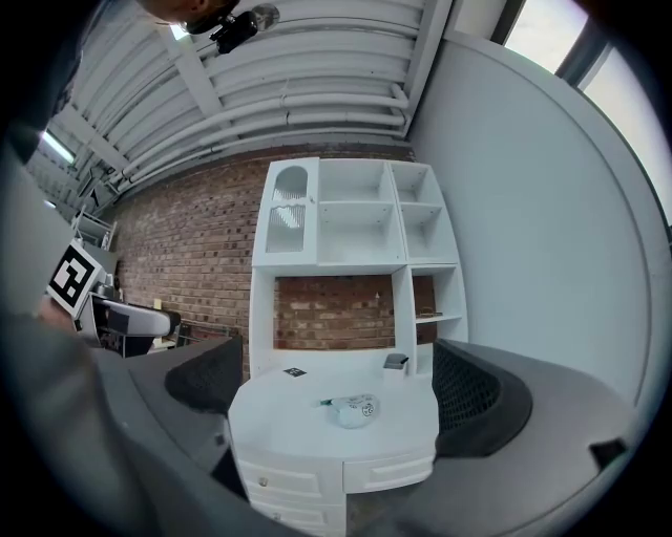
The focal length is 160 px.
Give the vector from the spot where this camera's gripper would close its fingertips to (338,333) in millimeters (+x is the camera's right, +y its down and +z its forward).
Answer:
(26, 358, 777)

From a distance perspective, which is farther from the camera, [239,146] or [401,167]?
[239,146]

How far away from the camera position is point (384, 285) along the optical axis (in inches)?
37.51

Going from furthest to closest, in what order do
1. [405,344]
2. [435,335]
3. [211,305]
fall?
[211,305]
[435,335]
[405,344]

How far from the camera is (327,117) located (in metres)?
1.002

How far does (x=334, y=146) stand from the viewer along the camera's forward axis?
1.275 metres

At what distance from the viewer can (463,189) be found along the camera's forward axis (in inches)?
27.64

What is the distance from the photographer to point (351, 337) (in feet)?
2.879

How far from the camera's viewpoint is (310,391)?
0.489 metres

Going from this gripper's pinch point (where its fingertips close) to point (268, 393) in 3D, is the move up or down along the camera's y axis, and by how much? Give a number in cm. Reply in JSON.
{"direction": "down", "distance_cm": 42.0}

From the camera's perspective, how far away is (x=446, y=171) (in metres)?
0.831

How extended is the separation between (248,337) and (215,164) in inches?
67.24

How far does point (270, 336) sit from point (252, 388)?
1.067 ft

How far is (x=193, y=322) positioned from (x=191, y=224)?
819mm

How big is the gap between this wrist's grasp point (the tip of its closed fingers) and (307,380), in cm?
66.1

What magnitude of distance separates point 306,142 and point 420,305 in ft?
5.554

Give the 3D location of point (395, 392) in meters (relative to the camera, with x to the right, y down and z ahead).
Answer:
(0.215, 0.465, 0.451)

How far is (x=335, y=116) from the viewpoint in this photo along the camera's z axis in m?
0.994

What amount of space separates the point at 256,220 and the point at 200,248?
0.527 metres

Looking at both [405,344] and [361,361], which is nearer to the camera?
[405,344]

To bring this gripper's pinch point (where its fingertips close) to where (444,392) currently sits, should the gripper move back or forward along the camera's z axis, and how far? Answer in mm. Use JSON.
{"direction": "back", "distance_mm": 52}

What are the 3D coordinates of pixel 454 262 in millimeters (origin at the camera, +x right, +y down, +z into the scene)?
(581, -3, 666)

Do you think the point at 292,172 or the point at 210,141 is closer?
the point at 292,172

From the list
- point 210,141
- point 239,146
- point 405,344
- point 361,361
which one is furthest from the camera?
point 239,146

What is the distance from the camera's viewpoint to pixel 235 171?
1.207m

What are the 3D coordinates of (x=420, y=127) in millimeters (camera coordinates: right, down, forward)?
(765, -1224, 1048)

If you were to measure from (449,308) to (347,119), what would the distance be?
4.997 ft
